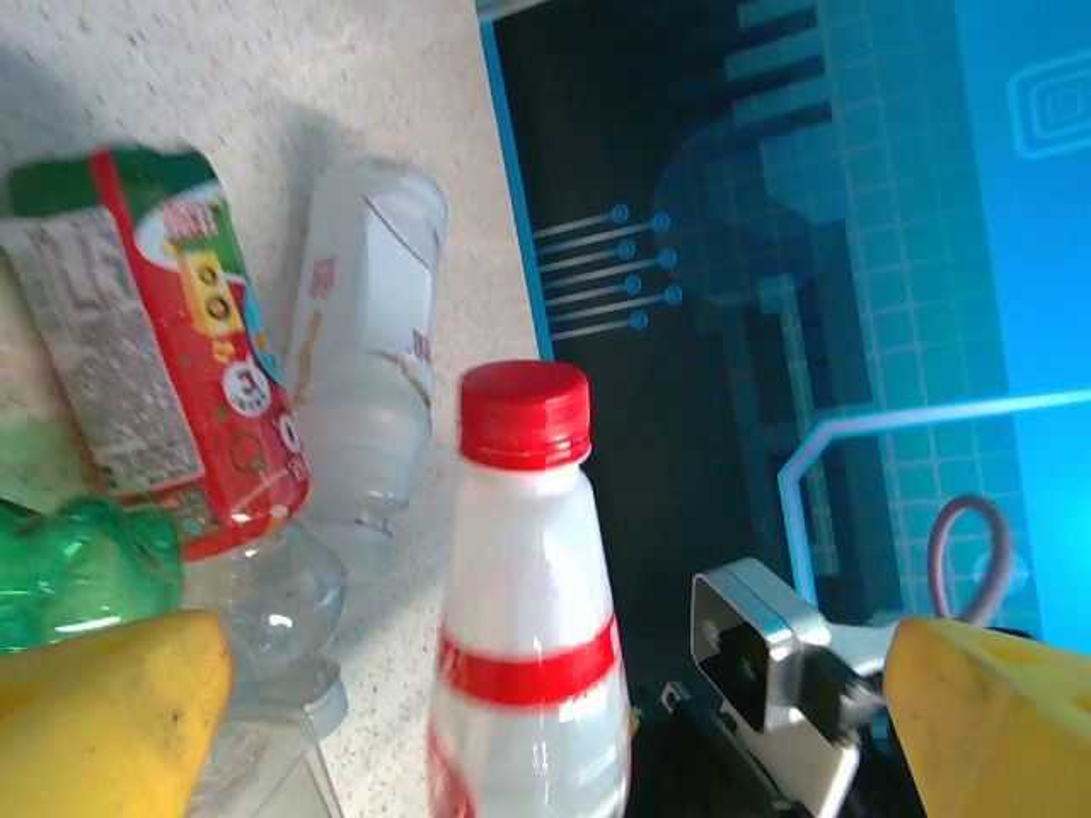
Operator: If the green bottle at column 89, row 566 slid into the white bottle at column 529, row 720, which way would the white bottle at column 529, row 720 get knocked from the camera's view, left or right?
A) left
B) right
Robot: B
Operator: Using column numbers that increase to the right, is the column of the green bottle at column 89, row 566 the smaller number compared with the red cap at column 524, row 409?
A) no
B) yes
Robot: B
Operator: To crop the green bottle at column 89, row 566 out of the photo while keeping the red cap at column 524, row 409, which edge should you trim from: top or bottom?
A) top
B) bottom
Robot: B
